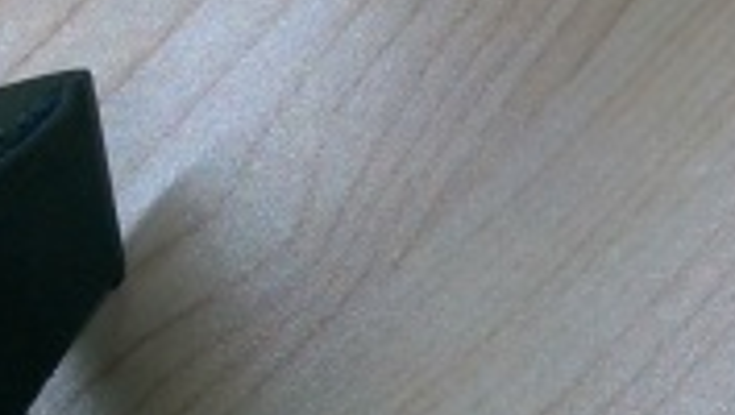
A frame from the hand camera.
How far is pixel (164, 259) from where the picture was taken? Answer: About 10 cm
Tell me the distance from the viewpoint to pixel (691, 139). Answer: About 10 cm
does the camera sit more than 21 cm from pixel (313, 412)
Reply YES or NO. Answer: NO
How far away from the viewer does pixel (176, 101) sit? Answer: About 11 cm
Please estimate how far pixel (371, 412) lies from pixel (56, 22). Answer: About 6 cm
Check if pixel (56, 22) is closer to camera than pixel (56, 168). Reply YES or NO. Answer: NO
